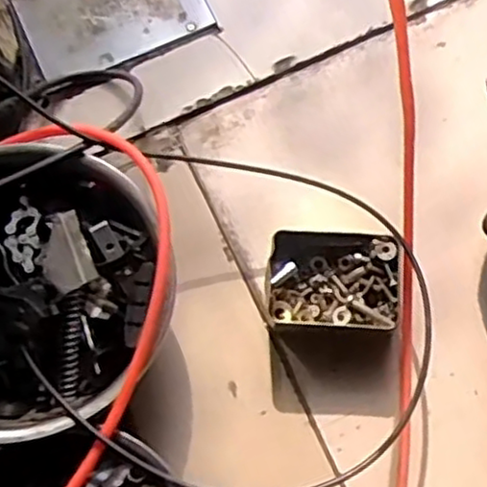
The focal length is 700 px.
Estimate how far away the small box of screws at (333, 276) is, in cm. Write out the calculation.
Edges: (265, 282), (399, 282)
Physical size ~ 11.6 cm
Size in the image = 399 - 265 = 134 px
Distance from the camera = focal length * physical size / size in the image = 700 * 11.6 / 134 = 60.6 cm
